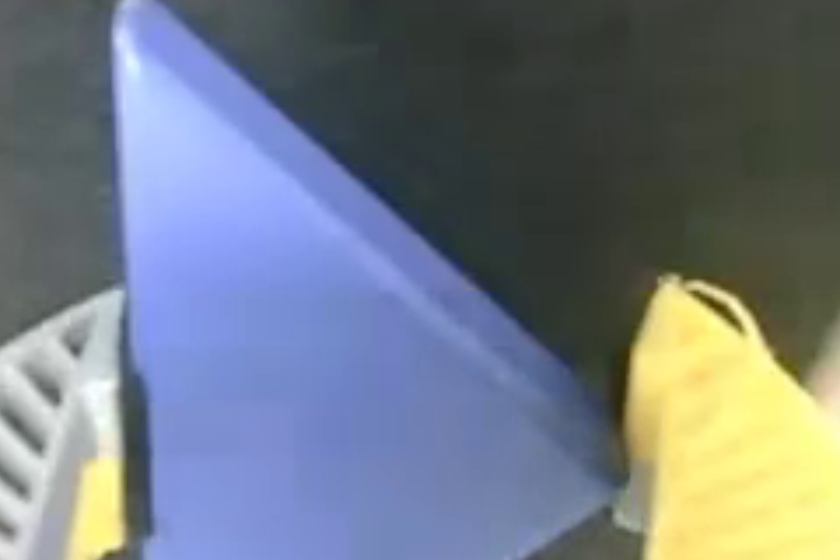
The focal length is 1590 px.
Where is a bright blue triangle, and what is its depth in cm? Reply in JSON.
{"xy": [369, 446], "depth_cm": 11.5}
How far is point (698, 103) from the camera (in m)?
0.131
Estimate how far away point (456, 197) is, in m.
0.134
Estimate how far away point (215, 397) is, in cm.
11.4
